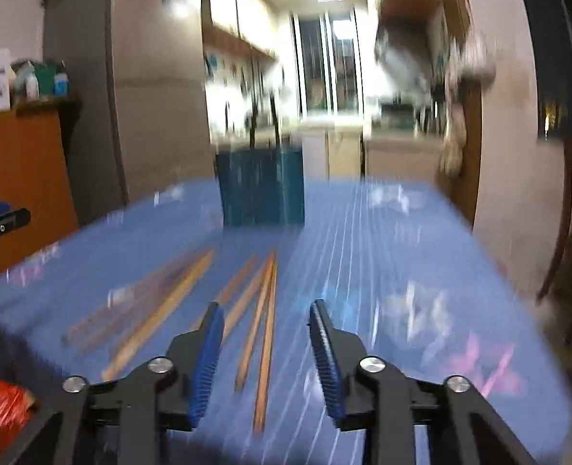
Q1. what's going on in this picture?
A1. a gripper with two dark fingers is over a blue table with several thin wooden sticks and a teal container on it, with a kitchen-like room behind.

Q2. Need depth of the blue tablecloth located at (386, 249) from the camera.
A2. 39.2 cm from the camera.

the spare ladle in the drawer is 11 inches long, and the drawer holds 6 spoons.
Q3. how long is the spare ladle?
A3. the spare ladle is 11 inches long.

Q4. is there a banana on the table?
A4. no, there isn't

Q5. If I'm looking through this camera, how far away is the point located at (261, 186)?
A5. Maybe 47.1 cm.

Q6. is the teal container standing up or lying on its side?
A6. standing upright

